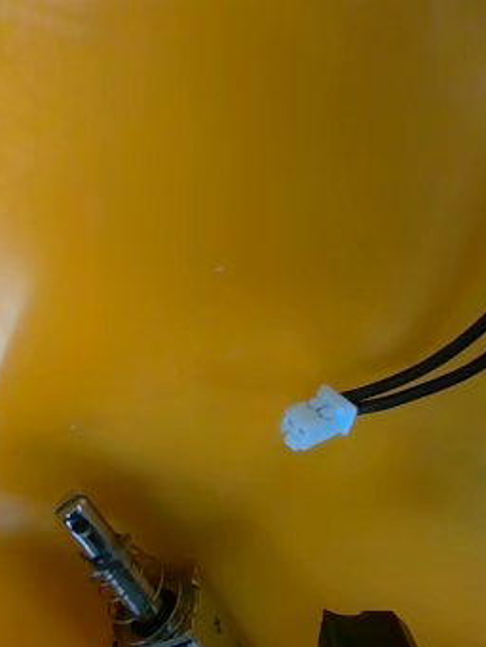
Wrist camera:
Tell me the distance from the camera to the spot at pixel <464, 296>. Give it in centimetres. 9.9 cm.
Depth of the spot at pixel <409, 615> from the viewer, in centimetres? 13.1 cm.
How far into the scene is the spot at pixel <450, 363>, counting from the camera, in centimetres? 10.3 cm.
